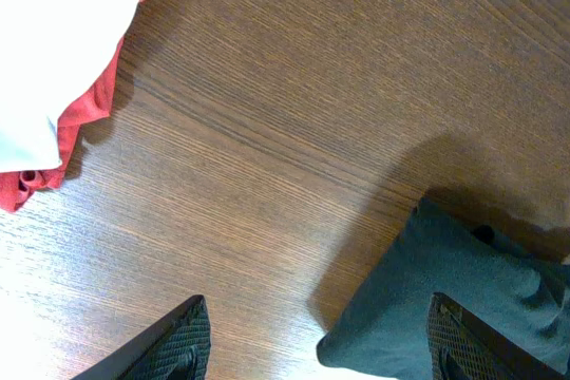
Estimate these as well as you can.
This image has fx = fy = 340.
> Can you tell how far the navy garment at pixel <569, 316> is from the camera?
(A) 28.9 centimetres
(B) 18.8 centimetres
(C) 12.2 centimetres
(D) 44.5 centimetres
A
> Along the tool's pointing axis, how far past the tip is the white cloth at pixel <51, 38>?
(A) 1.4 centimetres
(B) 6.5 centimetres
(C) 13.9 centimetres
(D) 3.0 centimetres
C
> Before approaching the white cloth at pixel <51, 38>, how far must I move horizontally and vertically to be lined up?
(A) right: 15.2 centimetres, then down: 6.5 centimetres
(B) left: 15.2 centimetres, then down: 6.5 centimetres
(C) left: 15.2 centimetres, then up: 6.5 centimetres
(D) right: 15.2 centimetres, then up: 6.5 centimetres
C
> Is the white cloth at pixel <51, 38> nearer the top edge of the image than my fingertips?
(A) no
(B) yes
B
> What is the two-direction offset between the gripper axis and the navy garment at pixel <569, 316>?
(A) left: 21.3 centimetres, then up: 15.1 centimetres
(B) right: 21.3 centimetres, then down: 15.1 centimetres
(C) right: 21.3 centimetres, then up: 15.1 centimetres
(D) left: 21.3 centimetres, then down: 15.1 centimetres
B
